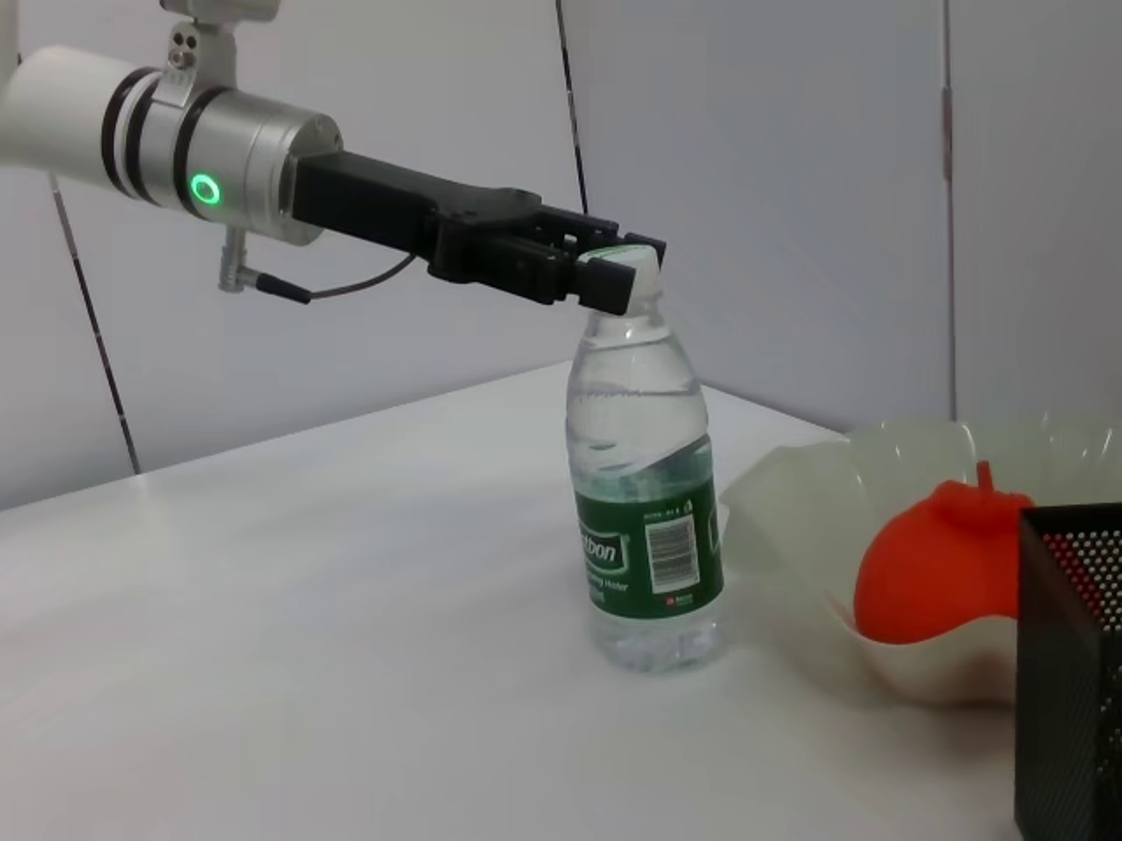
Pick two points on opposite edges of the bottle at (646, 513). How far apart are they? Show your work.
Physical size ~ 18.0 cm
Edge pixels: (617, 248), (664, 671)
Size in the image = sqrt((664 - 617)**2 + (671 - 248)**2) = 426 px
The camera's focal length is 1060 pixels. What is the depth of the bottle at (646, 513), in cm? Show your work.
Distance = focal length * physical size / size in the image = 1060 * 18.0 / 426 = 44.8 cm
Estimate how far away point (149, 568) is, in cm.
64.5
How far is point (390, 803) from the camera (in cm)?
40.3
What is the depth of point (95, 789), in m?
0.437
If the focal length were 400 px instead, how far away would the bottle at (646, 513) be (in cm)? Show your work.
Distance = focal length * physical size / size in the image = 400 * 18.0 / 426 = 16.9 cm
